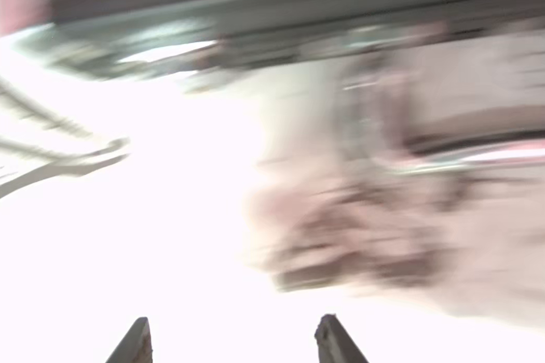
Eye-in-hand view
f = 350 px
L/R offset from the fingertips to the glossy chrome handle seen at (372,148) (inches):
right: 2.0
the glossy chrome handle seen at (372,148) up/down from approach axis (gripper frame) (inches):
up: 1.1
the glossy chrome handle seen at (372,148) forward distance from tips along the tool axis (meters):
0.051
